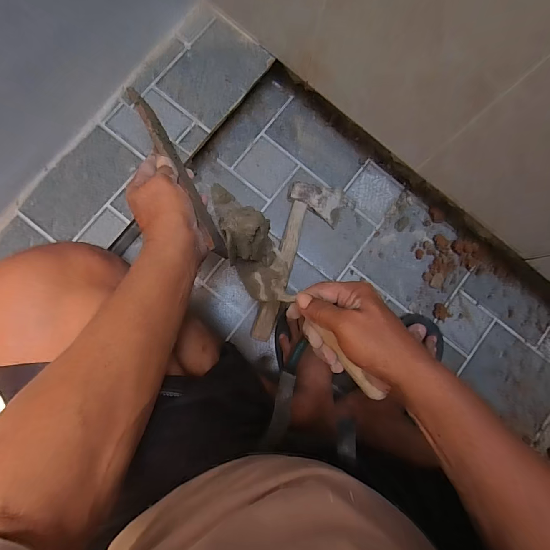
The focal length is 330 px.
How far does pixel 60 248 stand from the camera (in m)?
0.336

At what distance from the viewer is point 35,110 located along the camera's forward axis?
0.491m

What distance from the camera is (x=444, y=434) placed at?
0.919 ft

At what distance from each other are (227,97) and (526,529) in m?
0.676

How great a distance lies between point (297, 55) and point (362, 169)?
0.238 meters

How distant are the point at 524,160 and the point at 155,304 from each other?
0.513 metres

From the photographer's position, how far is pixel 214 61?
1.994ft

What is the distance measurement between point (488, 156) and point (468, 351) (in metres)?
0.380

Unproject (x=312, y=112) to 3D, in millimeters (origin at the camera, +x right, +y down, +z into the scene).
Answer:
(76, -330, 675)

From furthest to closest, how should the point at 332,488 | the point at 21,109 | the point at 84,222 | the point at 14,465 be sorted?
the point at 84,222 → the point at 21,109 → the point at 332,488 → the point at 14,465

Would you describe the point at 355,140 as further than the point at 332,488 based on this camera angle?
Yes

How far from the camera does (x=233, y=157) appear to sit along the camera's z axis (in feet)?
2.139

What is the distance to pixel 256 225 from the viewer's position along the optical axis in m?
0.323

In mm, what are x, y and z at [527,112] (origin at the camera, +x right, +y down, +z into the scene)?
(297, -191, 392)

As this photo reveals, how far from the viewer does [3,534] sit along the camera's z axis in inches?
7.57

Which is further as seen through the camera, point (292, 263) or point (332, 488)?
point (292, 263)

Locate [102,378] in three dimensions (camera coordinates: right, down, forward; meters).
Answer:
(-0.130, 0.078, 0.251)

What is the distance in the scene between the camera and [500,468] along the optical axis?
25.9 centimetres

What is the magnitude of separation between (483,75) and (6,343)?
57.2 cm

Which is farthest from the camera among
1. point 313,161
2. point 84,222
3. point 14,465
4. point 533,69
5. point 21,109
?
point 313,161

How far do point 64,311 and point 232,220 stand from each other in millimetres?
181

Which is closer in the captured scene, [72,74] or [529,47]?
[529,47]

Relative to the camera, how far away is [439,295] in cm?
66.7
